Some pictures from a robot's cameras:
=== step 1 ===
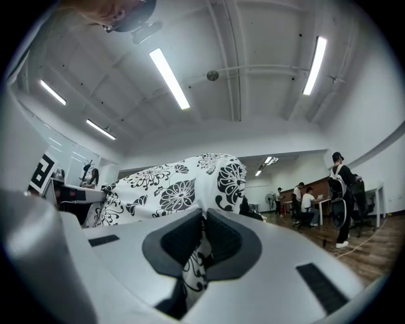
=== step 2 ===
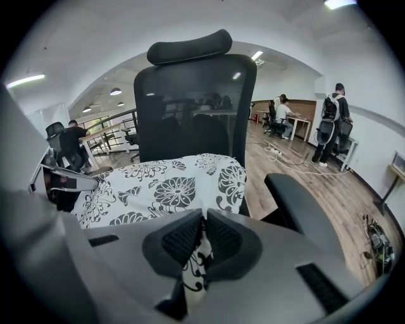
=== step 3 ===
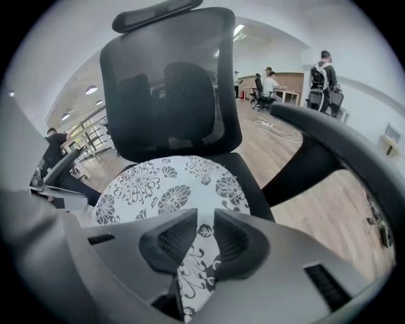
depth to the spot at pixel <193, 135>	1 foot.
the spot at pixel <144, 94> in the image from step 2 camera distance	1 foot.
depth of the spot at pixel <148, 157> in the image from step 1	9 feet.
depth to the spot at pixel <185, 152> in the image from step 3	1 foot.
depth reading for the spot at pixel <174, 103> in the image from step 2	1 foot.
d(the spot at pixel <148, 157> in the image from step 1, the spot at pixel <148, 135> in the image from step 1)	3 feet.
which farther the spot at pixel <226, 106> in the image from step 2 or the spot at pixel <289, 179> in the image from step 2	The spot at pixel <226, 106> in the image from step 2.
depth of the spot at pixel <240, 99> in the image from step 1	7 feet.
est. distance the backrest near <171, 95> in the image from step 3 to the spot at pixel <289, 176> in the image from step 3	1 foot.
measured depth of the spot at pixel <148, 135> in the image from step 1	11 feet.
